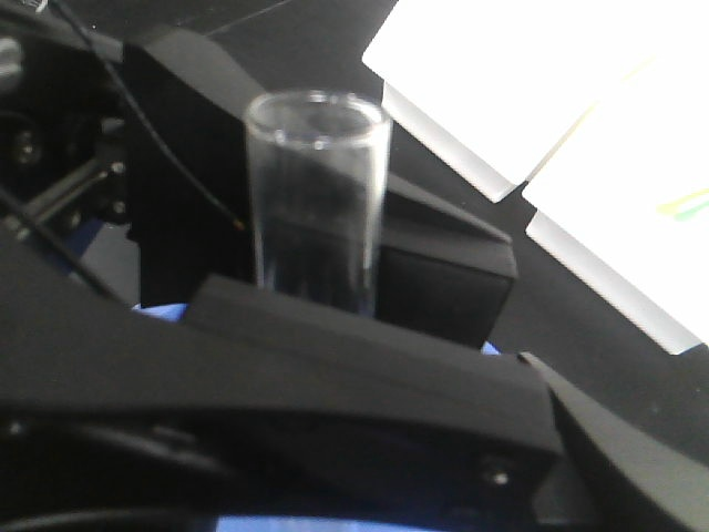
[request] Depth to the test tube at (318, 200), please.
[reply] 95 mm
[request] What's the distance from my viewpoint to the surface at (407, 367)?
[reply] 69 mm
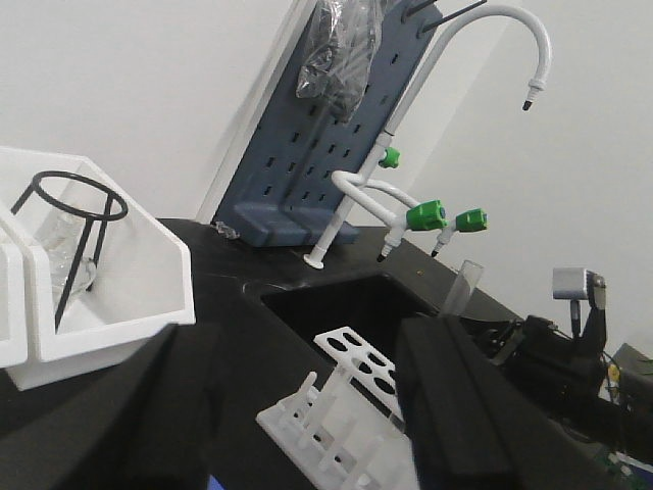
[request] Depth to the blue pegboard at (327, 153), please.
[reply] 1035 mm
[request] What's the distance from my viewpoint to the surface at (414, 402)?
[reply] 98 mm
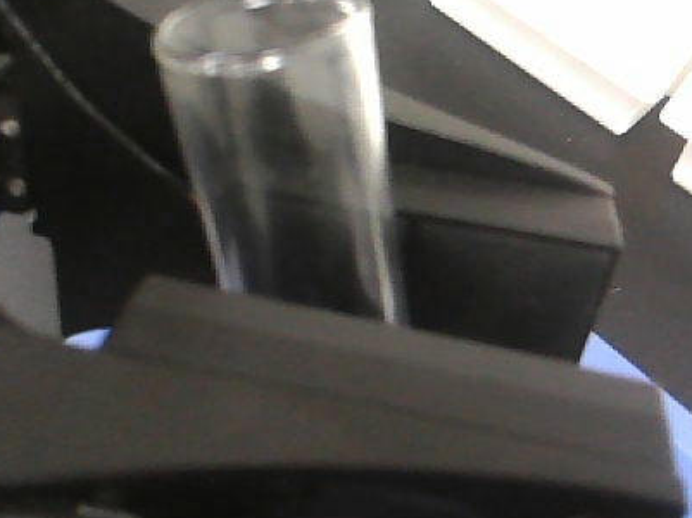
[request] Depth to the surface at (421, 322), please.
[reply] 114 mm
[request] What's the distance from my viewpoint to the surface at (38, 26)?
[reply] 112 mm
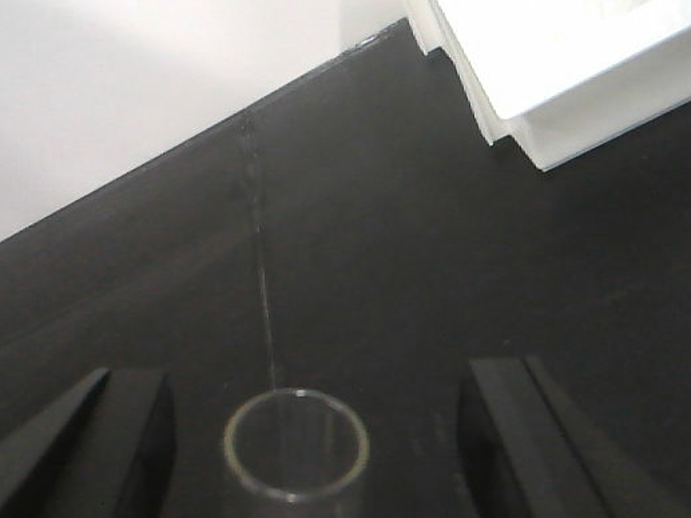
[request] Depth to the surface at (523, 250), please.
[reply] 310 mm
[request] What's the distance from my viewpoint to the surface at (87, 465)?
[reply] 90 mm
